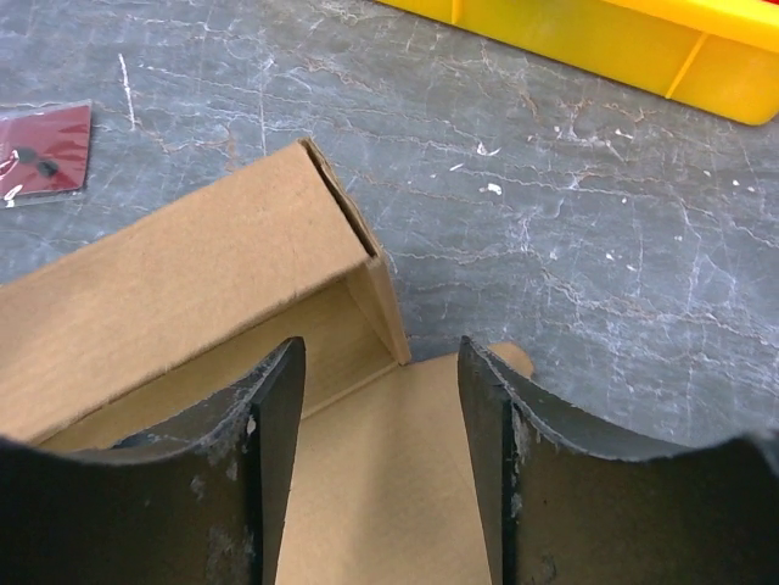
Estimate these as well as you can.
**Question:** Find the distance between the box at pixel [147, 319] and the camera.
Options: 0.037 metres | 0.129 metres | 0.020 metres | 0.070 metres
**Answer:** 0.129 metres

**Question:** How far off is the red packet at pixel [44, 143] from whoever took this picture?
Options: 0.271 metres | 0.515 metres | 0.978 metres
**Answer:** 0.271 metres

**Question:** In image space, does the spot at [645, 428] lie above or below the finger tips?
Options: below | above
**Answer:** below

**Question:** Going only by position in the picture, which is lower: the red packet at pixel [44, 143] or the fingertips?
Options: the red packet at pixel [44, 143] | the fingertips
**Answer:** the fingertips

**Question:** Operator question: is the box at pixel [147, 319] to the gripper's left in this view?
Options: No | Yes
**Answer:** Yes

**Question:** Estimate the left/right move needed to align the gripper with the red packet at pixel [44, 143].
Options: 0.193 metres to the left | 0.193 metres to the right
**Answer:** 0.193 metres to the left

